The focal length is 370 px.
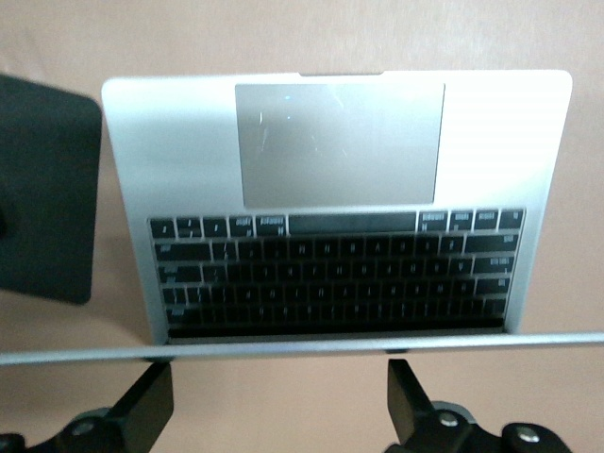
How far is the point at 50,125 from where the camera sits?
9.57 inches

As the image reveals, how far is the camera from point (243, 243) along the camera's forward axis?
0.269m

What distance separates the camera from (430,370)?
1.064ft

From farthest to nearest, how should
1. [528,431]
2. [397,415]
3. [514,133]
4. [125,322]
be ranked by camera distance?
[125,322], [514,133], [397,415], [528,431]

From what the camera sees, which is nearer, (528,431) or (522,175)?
(528,431)

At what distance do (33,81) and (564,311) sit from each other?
1.423 ft

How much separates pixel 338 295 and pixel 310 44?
0.179 m

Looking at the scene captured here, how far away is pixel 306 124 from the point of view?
24.2cm

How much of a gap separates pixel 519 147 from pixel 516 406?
24.6 centimetres

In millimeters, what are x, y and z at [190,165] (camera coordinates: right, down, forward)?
(-78, -44, 249)

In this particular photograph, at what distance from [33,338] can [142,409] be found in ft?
0.818

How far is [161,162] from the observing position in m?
0.247

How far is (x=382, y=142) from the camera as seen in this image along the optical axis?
24.8cm

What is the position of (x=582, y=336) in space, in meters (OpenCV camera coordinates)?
(0.241, 0.092, 0.315)

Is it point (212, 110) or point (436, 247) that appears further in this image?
point (436, 247)

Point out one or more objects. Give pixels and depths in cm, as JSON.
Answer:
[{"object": "trackpad", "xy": [340, 142], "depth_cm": 24.7}, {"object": "keyboard", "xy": [331, 274], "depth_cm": 27.9}]

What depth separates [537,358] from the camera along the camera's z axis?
323 millimetres

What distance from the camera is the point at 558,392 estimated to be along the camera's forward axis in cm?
33.6
